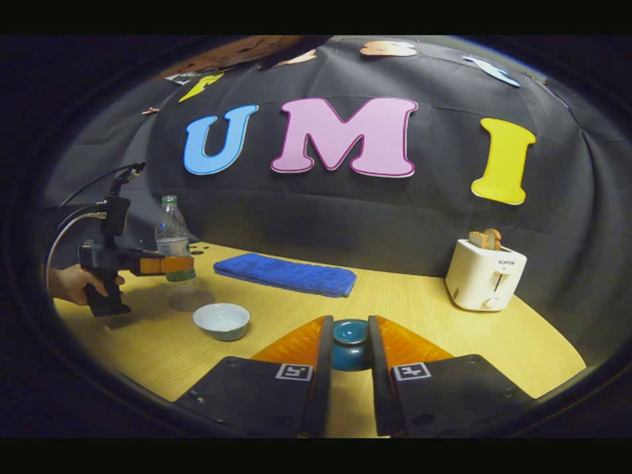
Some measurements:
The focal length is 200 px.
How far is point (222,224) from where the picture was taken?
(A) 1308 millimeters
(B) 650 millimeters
B
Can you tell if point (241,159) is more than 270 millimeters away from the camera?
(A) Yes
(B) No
A
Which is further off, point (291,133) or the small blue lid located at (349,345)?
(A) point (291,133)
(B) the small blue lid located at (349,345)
A
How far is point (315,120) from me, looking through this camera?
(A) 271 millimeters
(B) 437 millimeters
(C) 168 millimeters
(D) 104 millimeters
B
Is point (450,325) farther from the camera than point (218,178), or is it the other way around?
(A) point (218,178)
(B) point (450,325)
A
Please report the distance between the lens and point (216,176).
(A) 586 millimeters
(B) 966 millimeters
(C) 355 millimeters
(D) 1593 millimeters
A
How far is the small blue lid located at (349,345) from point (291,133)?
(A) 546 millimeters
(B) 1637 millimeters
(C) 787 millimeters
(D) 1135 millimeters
A
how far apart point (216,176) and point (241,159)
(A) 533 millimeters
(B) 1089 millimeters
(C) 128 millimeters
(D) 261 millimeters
C
